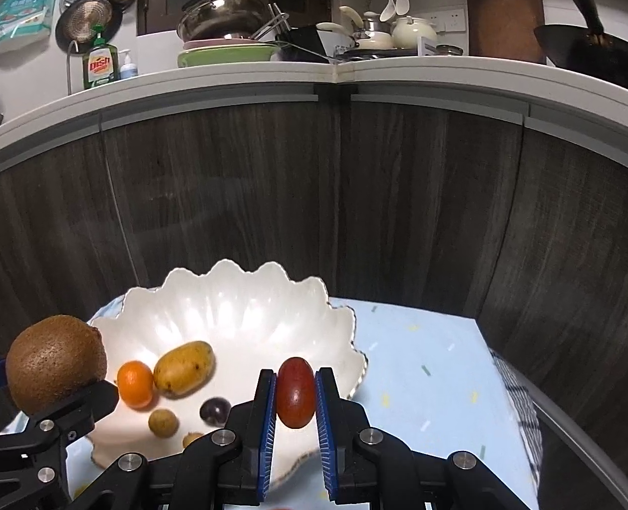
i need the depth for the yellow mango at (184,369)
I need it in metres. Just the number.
0.257
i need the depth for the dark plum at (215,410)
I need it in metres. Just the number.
0.230
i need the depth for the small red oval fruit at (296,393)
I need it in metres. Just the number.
0.100
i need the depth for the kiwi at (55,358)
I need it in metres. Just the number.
0.096
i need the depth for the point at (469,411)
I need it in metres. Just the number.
0.249
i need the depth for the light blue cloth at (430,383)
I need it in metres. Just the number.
0.287
